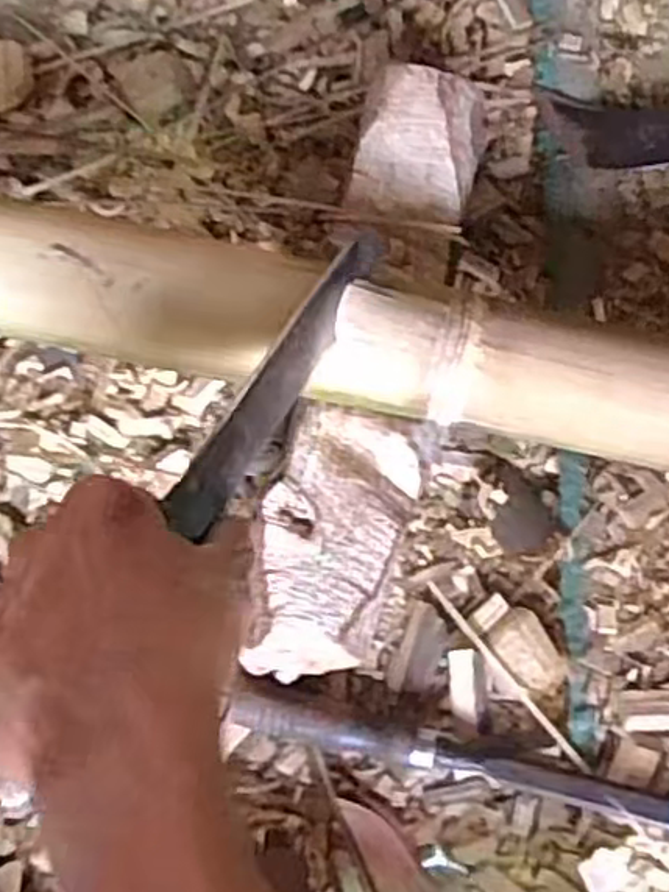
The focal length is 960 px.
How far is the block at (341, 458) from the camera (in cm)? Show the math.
Edges: (450, 73), (294, 681)
Actual span ≈ 34.4 cm
Apparent span = √((450 − 294)² + (681 − 73)²) = 628 px
Depth = focal length × actual span ÷ apparent span = 960 × 34.4 ÷ 628 = 52.6 cm
